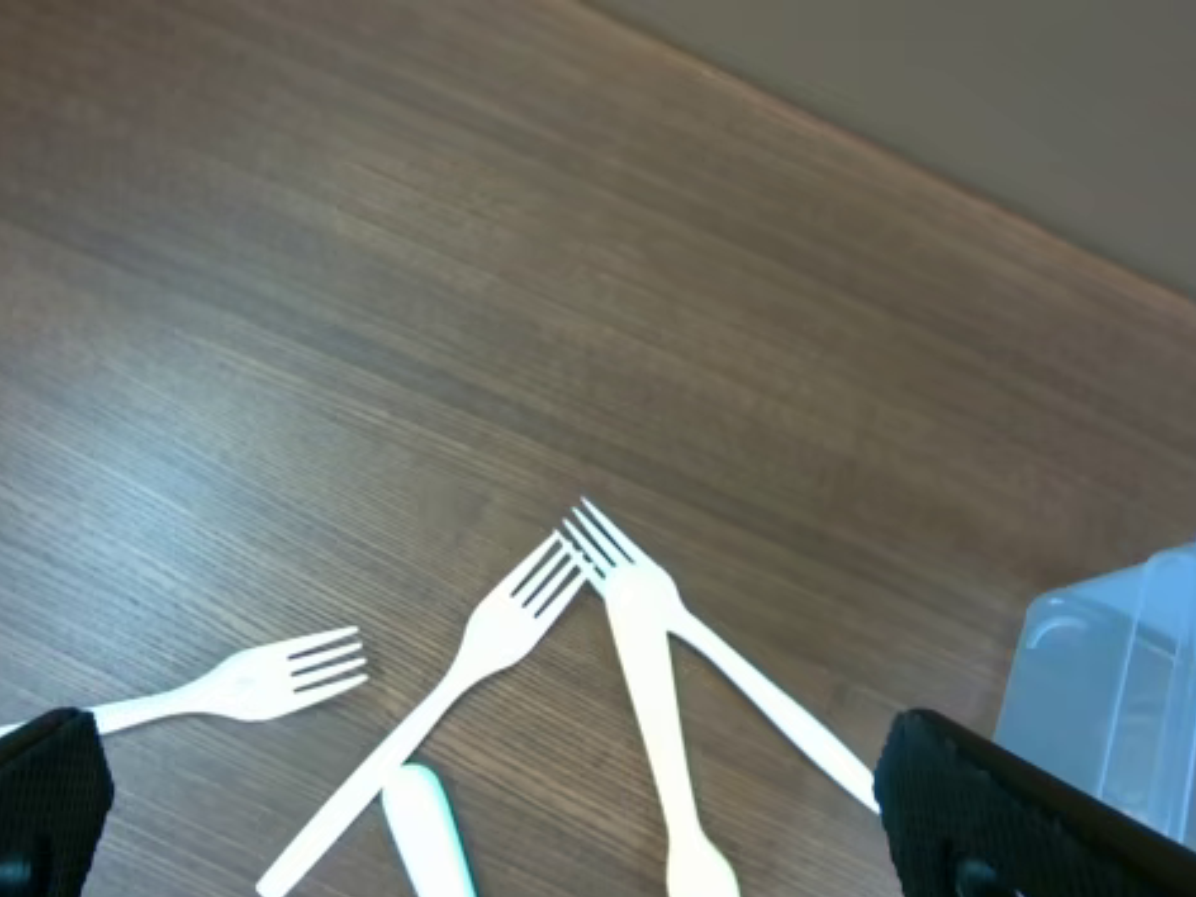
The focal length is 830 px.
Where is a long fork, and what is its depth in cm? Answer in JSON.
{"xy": [508, 624], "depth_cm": 33.0}
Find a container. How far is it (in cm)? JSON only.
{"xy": [1154, 710], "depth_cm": 26.6}
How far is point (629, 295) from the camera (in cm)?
39.7
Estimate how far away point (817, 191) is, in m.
0.435
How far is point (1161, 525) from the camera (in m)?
0.389
